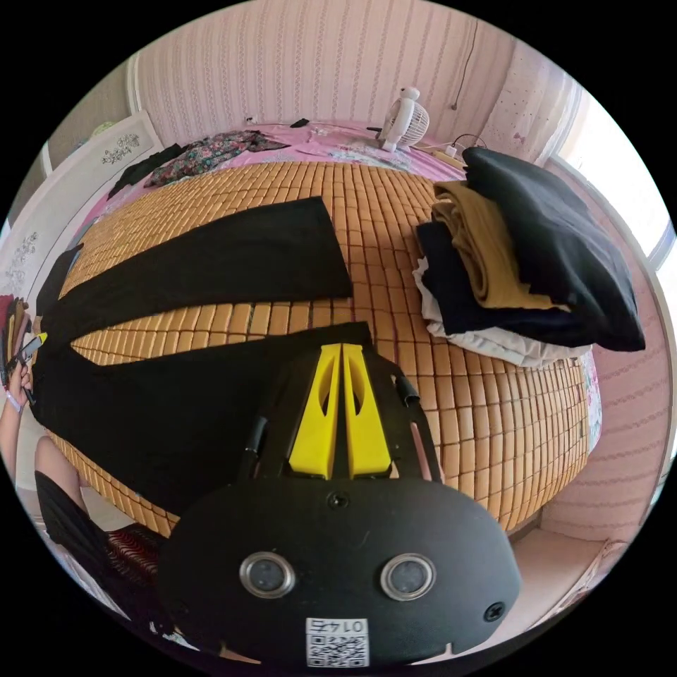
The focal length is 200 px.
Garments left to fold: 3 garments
(1) Not the pixel distance, the real one: how far is the spot at 212,260 from point 478,230? Use centimeters.
Solution: 31.6
(2) Which sits closer to the camera, point 266,242 or point 201,332, in this frame?
Solution: point 201,332
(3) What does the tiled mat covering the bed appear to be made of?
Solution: The mat appears to be made of small pieces of bamboo or wood.
(4) Tell me how far into the scene point 478,230 sits, measured from the camera. Use centimeters.
Solution: 13.2
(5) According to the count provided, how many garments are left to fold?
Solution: 3 garments
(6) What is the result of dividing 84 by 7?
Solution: Dividing 84 by 7 gives 12.
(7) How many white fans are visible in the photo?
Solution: There is one white fan visible.
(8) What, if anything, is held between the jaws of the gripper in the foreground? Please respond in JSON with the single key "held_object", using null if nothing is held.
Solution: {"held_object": null}
(9) From the camera's point of view, which is nearer: point 181,403 or the spot at 212,260?
Solution: point 181,403
